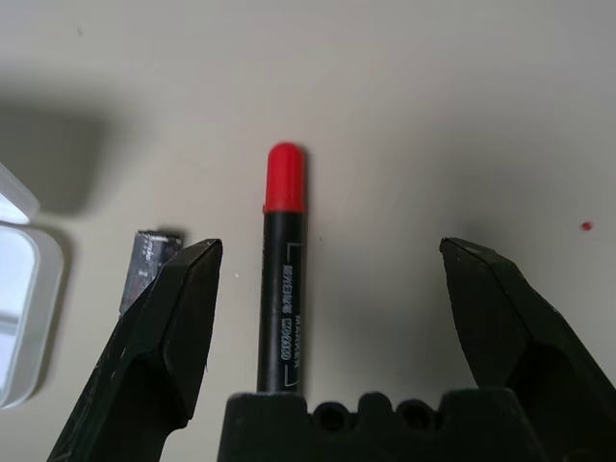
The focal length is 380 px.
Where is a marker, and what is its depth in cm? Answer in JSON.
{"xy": [283, 209], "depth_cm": 16.5}
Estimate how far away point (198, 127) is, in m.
0.186
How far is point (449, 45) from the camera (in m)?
0.181
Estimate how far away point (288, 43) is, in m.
0.187
